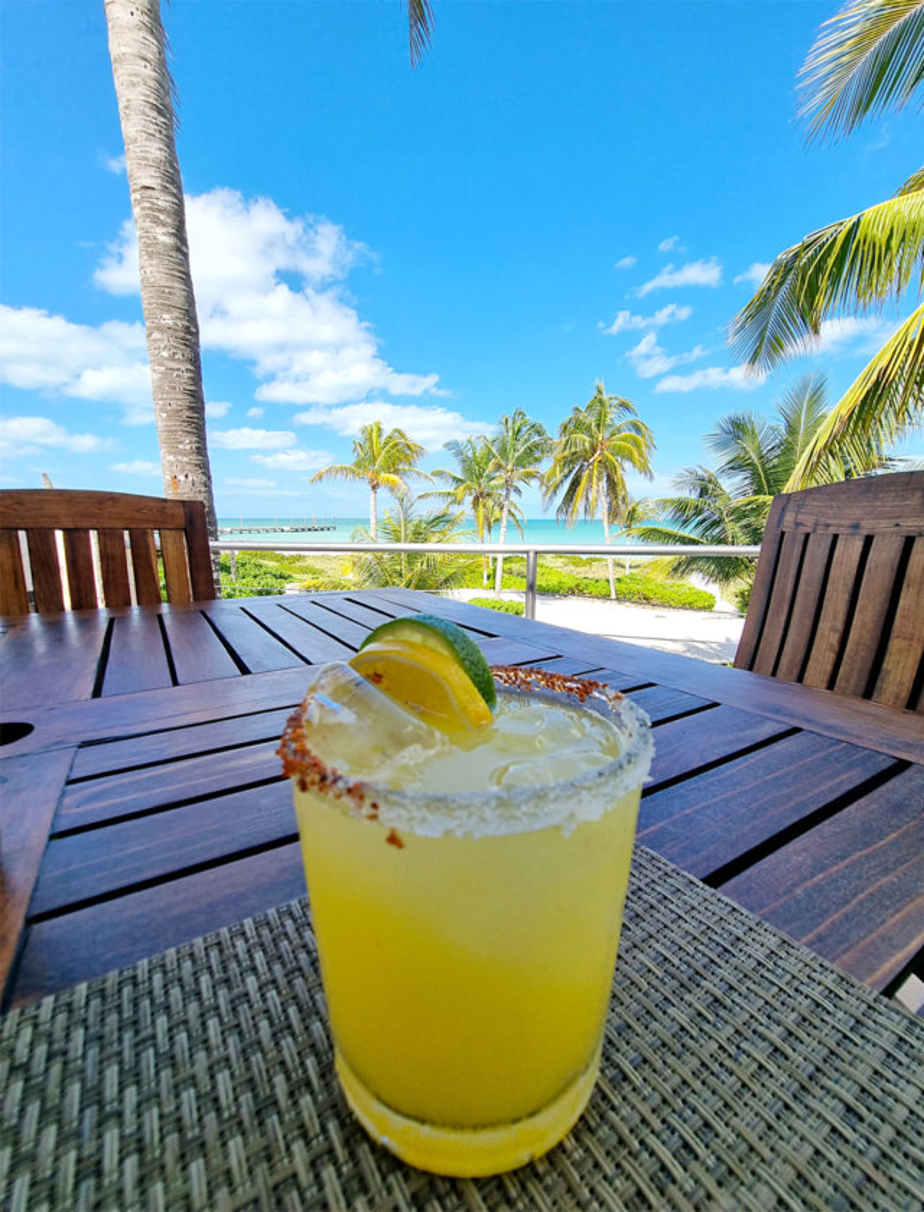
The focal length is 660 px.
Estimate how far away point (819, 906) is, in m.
0.200
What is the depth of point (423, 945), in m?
0.148
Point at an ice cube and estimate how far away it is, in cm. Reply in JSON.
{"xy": [363, 725], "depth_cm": 16.1}
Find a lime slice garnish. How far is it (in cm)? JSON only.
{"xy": [423, 683], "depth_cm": 17.0}
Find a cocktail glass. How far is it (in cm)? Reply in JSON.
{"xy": [471, 941], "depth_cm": 14.8}
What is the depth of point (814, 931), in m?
0.194
